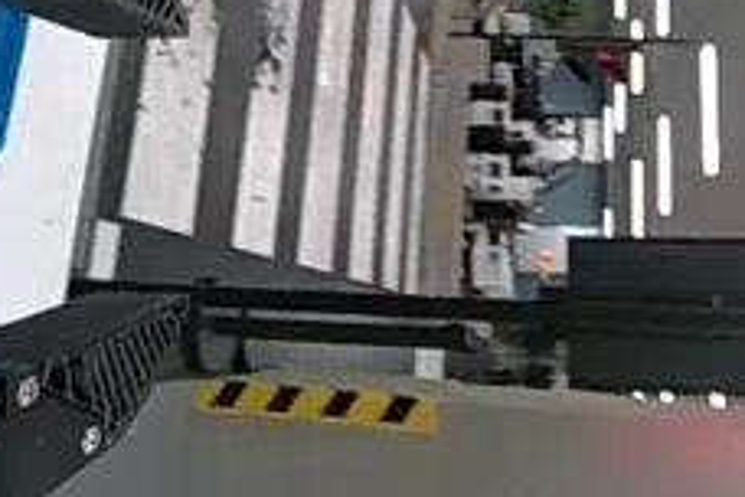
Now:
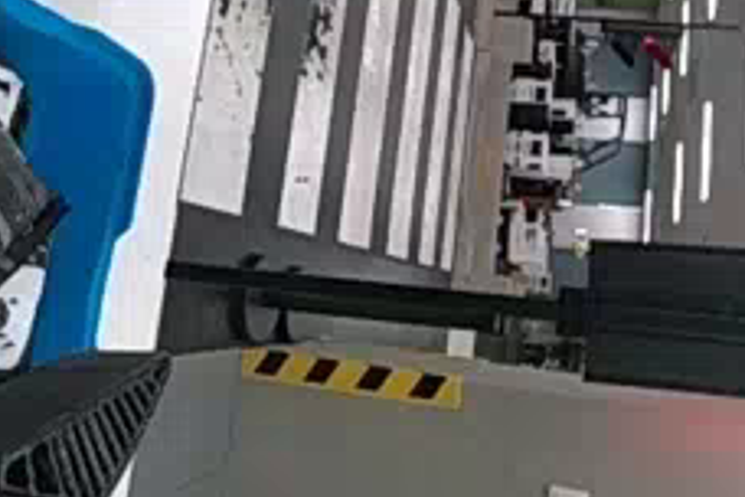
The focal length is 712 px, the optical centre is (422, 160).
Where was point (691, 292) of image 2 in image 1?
[677, 286]
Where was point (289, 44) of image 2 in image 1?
[239, 55]
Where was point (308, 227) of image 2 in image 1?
[266, 249]
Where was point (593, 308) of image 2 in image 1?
[576, 308]
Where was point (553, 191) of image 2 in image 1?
[515, 213]
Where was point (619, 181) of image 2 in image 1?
[578, 202]
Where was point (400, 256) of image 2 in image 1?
[362, 280]
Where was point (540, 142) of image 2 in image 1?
[500, 163]
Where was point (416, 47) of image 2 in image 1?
[372, 65]
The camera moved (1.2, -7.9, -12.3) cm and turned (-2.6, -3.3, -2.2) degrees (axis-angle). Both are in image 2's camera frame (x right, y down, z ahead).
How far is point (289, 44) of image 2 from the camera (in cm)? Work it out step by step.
In image 1: (239, 55)
Lens distortion: small
With the camera's turn undone = (239, 55) rotated by (2.6, 3.3, 2.2) degrees = (286, 17)
Disparity in y = 17 - 44 = -27 px
Pixels from centre = 17 - 160 = -143 px
Depth = (focal length * move down - pixels from centre * move ahead) / disparity = (712 * (-7.9) - (-143) * (-12.3)) / (-27) = (-5624.8 - 1758.9) / (-27) = -7383.7 / (-27) = 273.5 cm
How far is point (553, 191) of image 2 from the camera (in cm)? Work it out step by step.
In image 1: (515, 213)
Lens distortion: small
With the camera's turn undone = (515, 213) rotated by (2.6, 3.3, 2.2) degrees = (555, 185)
Disparity in y = 185 - 191 = -6 px, too small to triangulate
Depth: about 992.4 cm
